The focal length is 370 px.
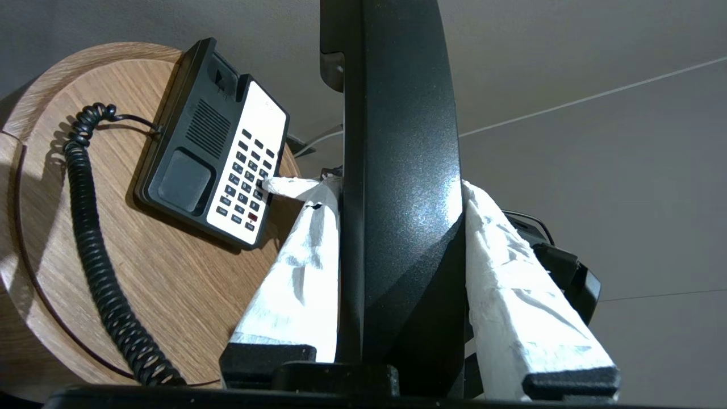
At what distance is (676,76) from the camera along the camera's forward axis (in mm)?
816

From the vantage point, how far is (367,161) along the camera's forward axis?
3.99 inches

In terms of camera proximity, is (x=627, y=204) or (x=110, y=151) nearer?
(x=110, y=151)

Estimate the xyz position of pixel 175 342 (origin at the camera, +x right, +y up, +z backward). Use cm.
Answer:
(-19.3, -13.8, -36.5)

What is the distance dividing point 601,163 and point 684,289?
30.6 centimetres

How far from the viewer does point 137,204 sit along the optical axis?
0.360 metres

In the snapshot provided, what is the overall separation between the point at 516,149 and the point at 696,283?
46.5 cm

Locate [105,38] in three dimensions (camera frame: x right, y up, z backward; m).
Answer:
(-0.381, 0.241, -0.531)

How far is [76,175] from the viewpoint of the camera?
11.78 inches

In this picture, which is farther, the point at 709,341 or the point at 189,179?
the point at 709,341

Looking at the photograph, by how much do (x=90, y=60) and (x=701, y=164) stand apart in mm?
1041

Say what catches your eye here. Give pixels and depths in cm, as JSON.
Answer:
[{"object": "phone handset", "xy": [397, 142], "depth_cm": 10.5}]

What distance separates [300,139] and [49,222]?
27.90 inches

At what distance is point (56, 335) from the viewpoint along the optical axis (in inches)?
10.98

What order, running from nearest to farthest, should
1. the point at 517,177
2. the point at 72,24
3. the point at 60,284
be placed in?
the point at 60,284 < the point at 72,24 < the point at 517,177

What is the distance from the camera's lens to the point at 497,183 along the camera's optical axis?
0.972 m

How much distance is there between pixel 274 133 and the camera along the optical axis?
1.665 ft

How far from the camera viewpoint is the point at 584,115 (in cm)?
89.7
